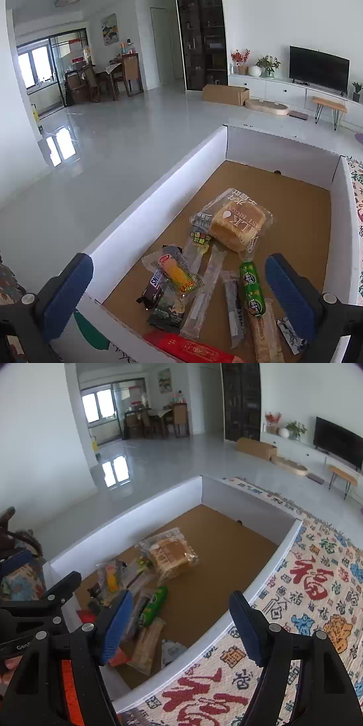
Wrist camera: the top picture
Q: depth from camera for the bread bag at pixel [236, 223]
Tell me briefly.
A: 0.31 m, roughly.
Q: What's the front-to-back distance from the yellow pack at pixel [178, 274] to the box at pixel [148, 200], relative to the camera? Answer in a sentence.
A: I'd say 0.04 m.
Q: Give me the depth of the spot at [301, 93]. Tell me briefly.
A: Estimated at 2.20 m.
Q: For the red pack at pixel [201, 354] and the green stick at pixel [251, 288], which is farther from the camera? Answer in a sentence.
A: The green stick is farther.
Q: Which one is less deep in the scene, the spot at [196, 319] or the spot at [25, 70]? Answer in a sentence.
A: That's the spot at [196, 319].
